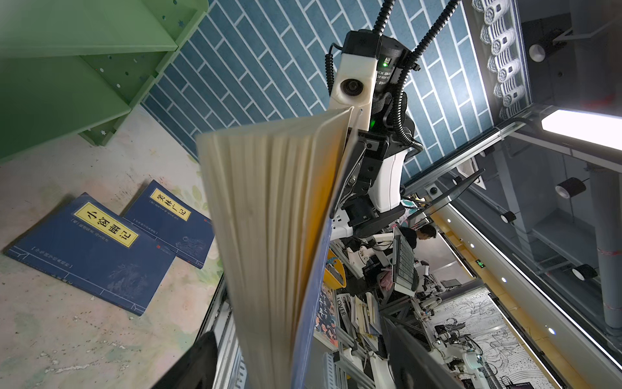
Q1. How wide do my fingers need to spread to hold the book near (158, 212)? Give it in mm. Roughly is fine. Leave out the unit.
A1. 113

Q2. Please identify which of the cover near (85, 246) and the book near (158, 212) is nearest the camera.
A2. cover

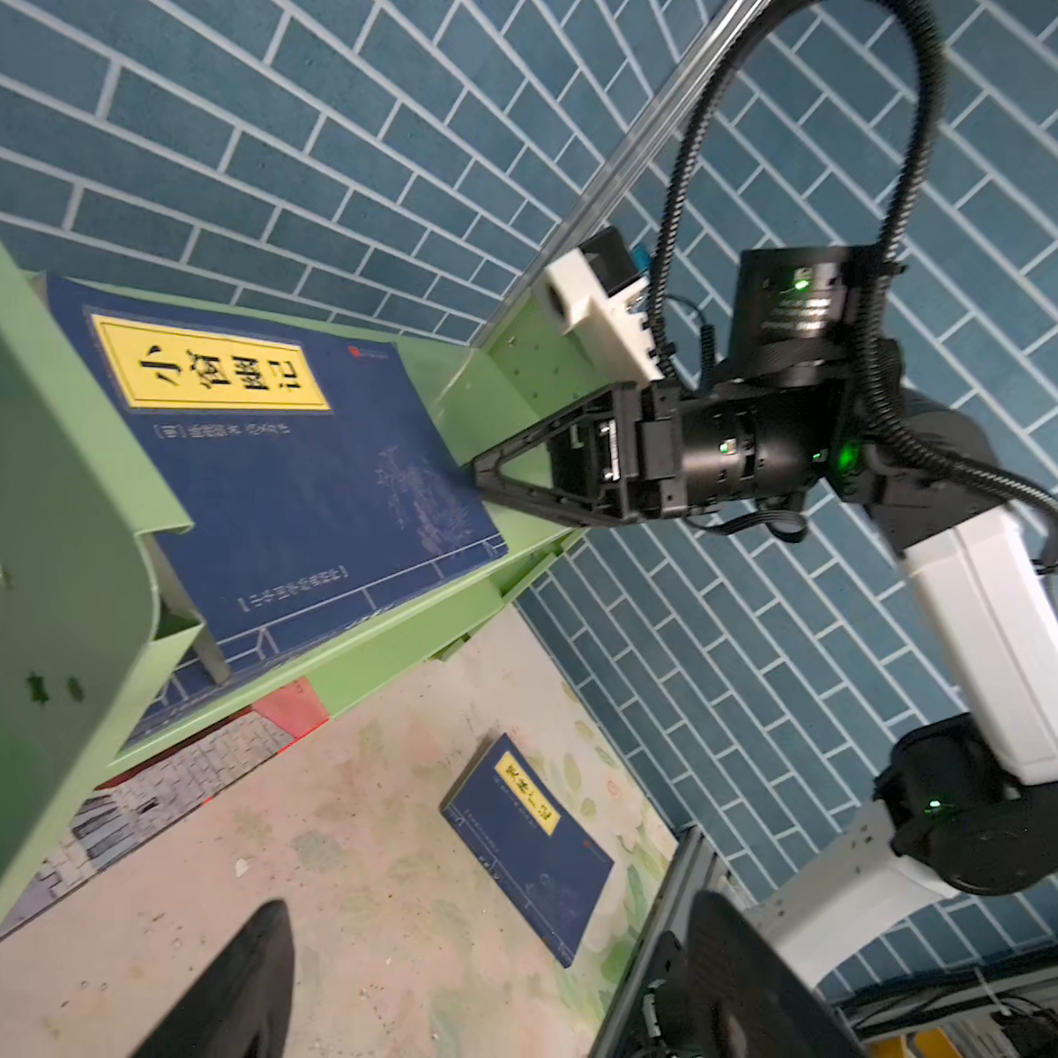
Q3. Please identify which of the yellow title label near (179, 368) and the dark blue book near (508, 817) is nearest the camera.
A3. yellow title label

